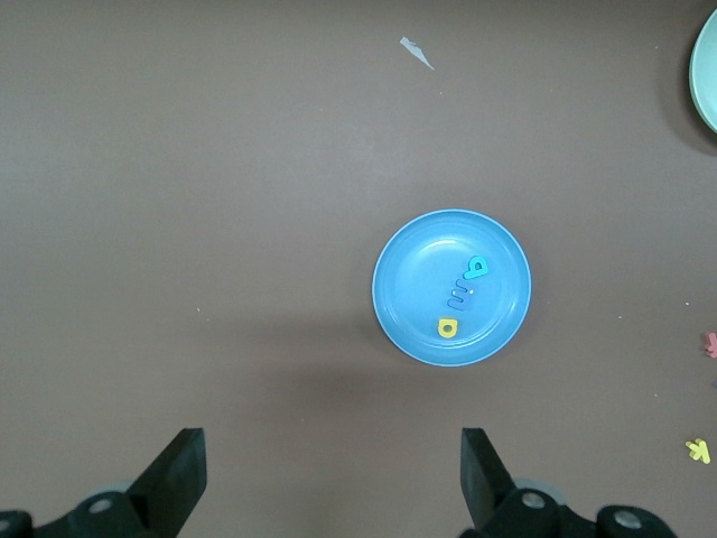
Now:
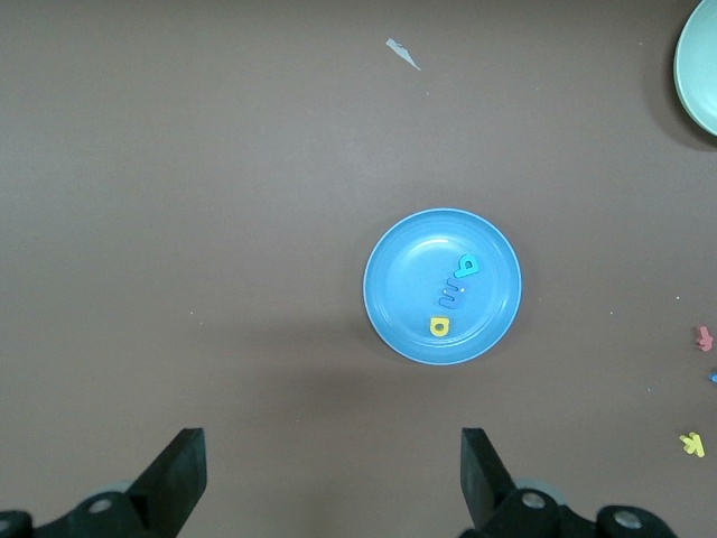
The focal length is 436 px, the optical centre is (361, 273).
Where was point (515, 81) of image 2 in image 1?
[529, 82]
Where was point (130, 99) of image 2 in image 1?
[141, 93]
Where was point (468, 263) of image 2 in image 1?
[478, 265]
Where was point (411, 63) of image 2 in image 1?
[425, 62]
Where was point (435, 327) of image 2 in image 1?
[443, 329]
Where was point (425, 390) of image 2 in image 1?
[431, 391]
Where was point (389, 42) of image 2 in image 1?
[403, 40]
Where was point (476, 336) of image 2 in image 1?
[484, 338]
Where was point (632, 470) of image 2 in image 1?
[637, 475]
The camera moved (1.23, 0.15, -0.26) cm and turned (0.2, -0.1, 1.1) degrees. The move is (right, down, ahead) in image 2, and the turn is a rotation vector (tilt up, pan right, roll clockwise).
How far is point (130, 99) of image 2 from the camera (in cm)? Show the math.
Same point in image 1: (141, 93)
Lens distortion: small
With the camera's turn undone = (141, 93) rotated by (-0.2, 0.1, -1.1) degrees = (139, 99)
Parallax in x = 139 - 130 = 9 px, too small to triangulate
Depth by eye ≈ 54.4 cm
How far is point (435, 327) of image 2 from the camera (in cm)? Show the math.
Same point in image 1: (443, 329)
Lens distortion: small
With the camera's turn undone = (443, 329) rotated by (-0.2, 0.1, -1.1) degrees = (445, 329)
Parallax in x = 445 - 435 = 10 px
Pixels from centre = 445 - 361 = 84 px
Depth = (focal length · move right - pixels from centre · move ahead) / parallax = (436 · 1.23 - 84 · (-0.26)) / 10 = (536.28 - (-21.84)) / 10 = 558.12 / 10 = 55.8 cm
